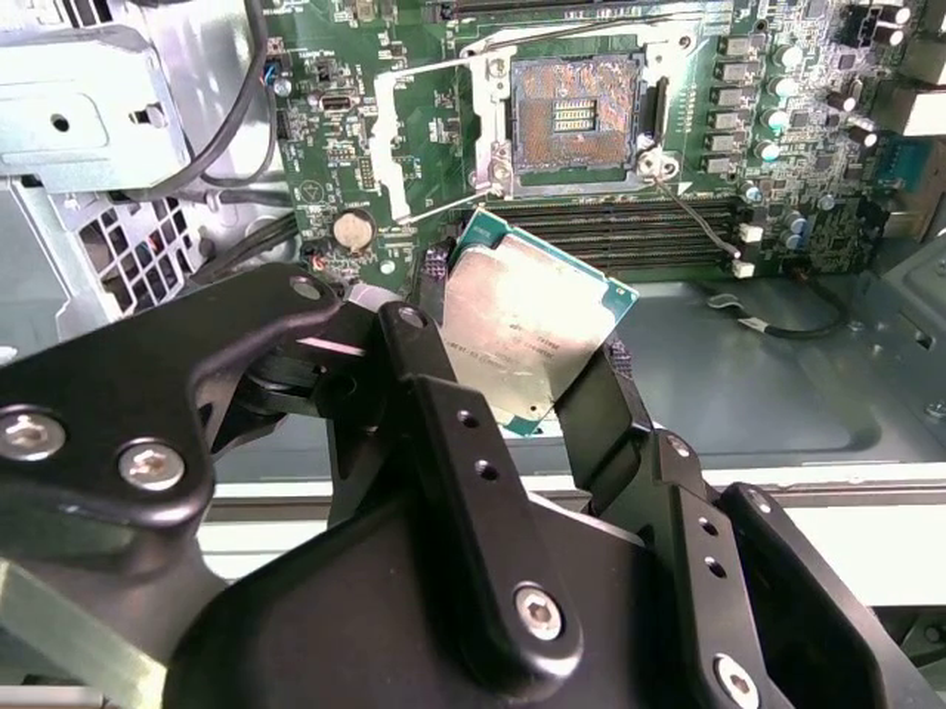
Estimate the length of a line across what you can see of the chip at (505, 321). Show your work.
Actual size ≈ 4.2 cm
Edges: (444, 287), (584, 366)
Size in the image = √((584 - 444)² + (366 - 287)²) = 161 px
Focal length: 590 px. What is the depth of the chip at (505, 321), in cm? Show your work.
Depth = focal length · actual size / size in the image = 590 · 4.2 / 161 = 15.4 cm
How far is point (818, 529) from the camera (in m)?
0.210
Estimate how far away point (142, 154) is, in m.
0.207
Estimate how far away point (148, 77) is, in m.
0.194
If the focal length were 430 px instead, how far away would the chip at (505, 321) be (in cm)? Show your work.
Depth = focal length · actual size / size in the image = 430 · 4.2 / 161 = 11.2 cm
